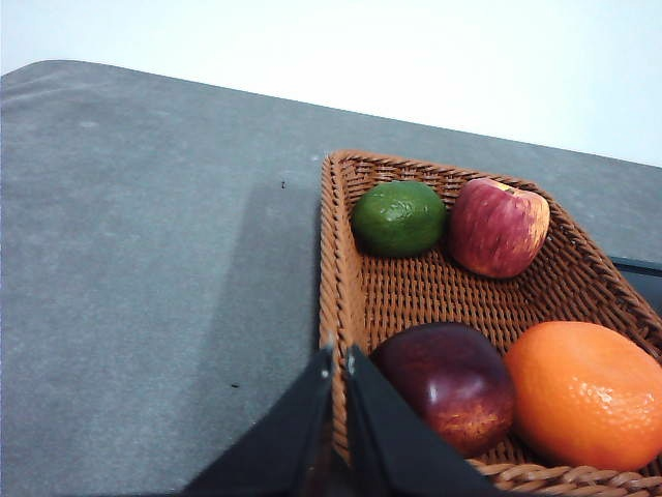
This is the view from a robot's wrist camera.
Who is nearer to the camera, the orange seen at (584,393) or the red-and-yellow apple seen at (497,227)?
orange
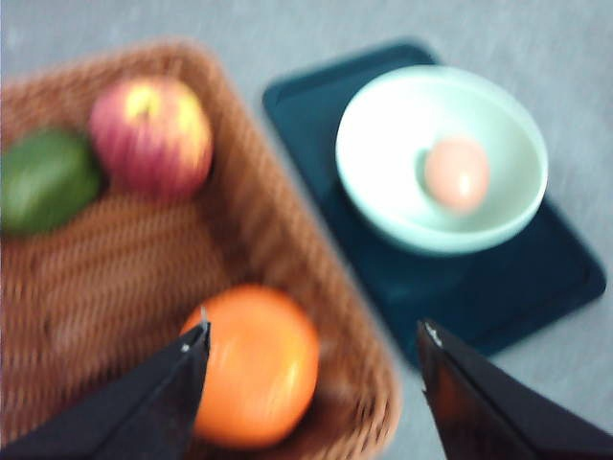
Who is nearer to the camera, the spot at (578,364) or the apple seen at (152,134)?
apple seen at (152,134)
